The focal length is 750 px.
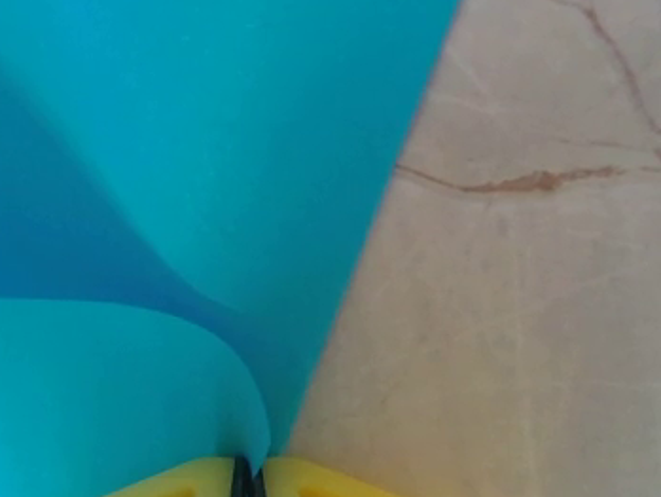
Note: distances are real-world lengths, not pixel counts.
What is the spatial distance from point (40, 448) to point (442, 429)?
5.9 centimetres

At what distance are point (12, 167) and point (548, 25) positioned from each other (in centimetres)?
5.9

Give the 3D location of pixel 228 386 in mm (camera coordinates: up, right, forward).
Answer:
(-16, -12, 88)

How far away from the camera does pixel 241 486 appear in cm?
8.1

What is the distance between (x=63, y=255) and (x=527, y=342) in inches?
2.08

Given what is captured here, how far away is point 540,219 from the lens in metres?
0.071

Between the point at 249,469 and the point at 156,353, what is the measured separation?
1.8cm

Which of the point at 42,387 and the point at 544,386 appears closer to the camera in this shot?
the point at 544,386

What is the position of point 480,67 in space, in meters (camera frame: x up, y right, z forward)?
(0.016, 0.013, 0.066)

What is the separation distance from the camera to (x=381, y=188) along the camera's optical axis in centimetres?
7.3

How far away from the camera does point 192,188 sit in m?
0.077

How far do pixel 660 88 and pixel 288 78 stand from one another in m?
0.031

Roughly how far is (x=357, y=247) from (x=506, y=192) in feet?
0.051

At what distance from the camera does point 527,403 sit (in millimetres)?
80

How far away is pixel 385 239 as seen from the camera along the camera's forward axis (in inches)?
2.98

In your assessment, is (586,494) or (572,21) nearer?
(572,21)

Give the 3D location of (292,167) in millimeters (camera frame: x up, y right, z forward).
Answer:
(8, -4, 74)

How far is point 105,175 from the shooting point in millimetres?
80

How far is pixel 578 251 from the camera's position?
0.071 m

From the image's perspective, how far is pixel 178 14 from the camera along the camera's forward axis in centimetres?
6.9
